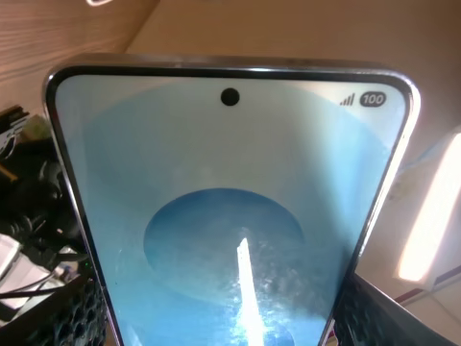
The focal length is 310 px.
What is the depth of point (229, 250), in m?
0.078
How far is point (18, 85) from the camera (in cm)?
46.4
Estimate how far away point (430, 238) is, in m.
1.670
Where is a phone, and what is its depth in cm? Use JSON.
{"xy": [231, 154], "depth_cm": 6.5}
